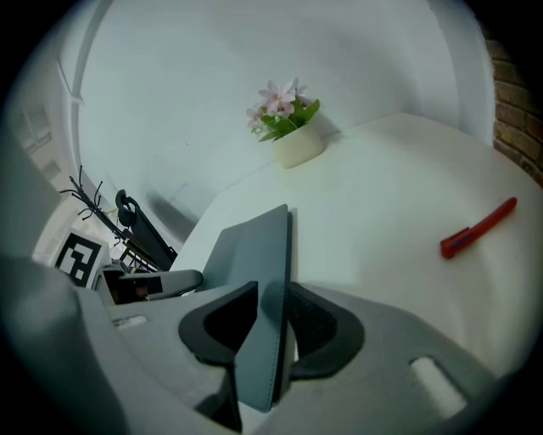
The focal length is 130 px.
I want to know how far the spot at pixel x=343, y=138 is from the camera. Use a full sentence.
The picture puts the spot at pixel x=343, y=138 at a depth of 28.9 cm.
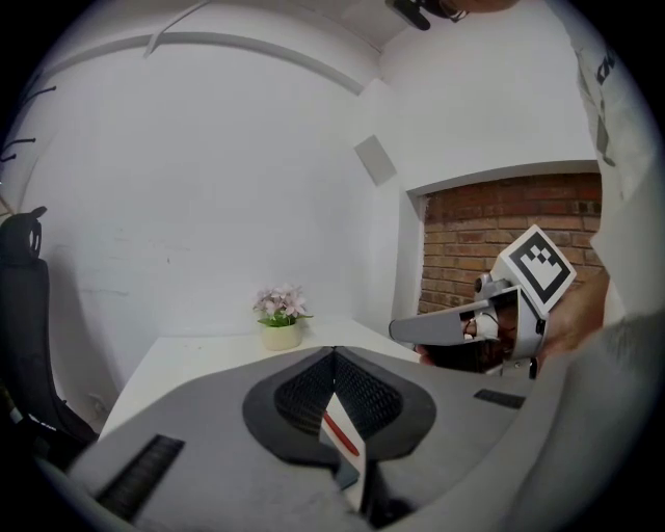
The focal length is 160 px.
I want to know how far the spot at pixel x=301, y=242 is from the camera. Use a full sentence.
The picture puts the spot at pixel x=301, y=242 at a depth of 62.3 cm.
